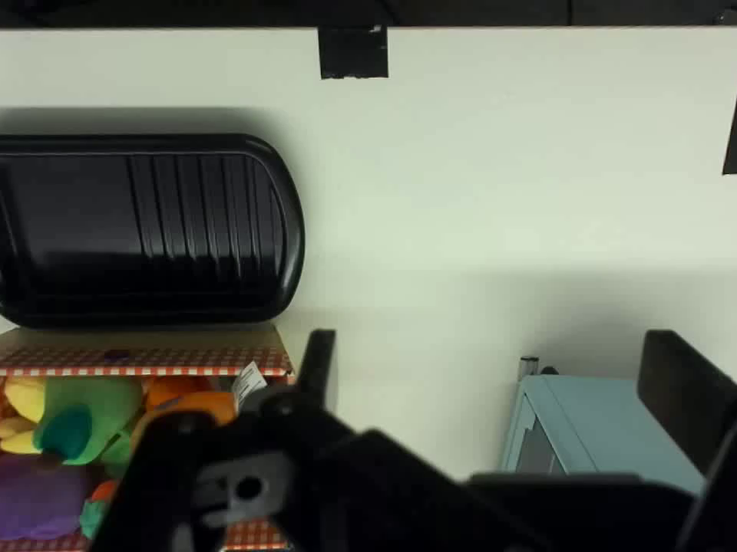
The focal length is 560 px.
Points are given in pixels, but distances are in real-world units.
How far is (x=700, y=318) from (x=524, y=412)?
19.2 cm

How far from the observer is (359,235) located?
1.545 ft

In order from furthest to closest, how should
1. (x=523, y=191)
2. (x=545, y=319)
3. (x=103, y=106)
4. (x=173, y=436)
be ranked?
1. (x=545, y=319)
2. (x=523, y=191)
3. (x=103, y=106)
4. (x=173, y=436)

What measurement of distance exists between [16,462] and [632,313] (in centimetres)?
53.5

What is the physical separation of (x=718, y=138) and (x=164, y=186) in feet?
1.453

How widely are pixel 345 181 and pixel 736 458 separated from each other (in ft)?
1.258

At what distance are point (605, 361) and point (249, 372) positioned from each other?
13.43 inches

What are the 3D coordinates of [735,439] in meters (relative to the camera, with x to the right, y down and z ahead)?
(0.063, 0.028, 0.095)

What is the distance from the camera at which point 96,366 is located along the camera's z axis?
400 mm

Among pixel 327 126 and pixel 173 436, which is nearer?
pixel 173 436

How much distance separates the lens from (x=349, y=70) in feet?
1.367

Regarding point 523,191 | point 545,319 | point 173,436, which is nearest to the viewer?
point 173,436

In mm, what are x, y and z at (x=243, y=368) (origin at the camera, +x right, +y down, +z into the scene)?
(-89, 66, 402)

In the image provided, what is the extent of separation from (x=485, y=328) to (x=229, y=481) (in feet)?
1.390

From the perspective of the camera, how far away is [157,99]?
1.372 ft

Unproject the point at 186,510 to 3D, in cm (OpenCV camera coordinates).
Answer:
(-2.8, 3.6, 8.8)

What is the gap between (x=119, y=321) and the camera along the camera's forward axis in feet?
1.530

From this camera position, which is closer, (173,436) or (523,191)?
(173,436)

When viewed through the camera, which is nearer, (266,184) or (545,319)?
(266,184)

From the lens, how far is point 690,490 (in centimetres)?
38.2

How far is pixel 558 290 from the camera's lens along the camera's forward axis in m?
0.502

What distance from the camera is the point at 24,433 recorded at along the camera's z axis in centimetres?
43.9

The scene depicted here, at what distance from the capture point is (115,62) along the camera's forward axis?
406mm
